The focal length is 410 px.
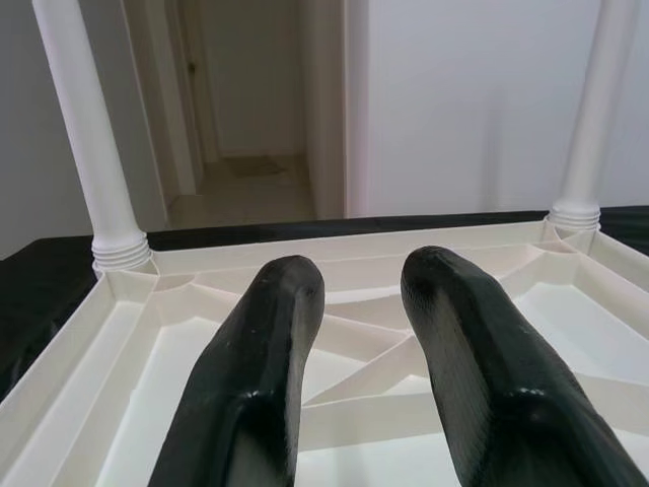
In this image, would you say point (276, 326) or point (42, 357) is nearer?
point (276, 326)

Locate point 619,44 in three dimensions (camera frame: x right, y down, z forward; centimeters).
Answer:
(25.2, -17.7, 36.0)

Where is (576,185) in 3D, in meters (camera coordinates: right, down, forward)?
(0.250, -0.063, 0.419)

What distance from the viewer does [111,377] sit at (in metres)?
0.249

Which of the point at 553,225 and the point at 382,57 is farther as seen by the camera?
the point at 382,57

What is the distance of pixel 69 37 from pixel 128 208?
13.6cm

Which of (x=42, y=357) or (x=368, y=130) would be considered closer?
(x=42, y=357)

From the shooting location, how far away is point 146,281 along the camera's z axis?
35.5 cm

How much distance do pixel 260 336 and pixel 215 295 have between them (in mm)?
282

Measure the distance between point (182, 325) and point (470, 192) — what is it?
53.8 centimetres

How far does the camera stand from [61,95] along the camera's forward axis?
315 mm

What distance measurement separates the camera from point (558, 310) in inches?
12.71

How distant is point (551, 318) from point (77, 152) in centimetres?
39.5

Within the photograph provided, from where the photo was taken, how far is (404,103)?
644 mm

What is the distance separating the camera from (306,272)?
0.088m

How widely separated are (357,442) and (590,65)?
39.1cm

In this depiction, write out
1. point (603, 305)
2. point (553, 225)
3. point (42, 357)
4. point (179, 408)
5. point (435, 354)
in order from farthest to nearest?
1. point (553, 225)
2. point (603, 305)
3. point (42, 357)
4. point (435, 354)
5. point (179, 408)

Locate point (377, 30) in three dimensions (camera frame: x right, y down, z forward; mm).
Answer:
(69, -314, 598)

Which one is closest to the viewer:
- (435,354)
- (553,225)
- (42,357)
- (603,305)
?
(435,354)

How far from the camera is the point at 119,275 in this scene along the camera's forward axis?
36.3 cm

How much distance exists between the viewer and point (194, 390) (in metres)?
0.063

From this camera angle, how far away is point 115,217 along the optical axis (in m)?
0.356

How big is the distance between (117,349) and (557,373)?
0.313 metres
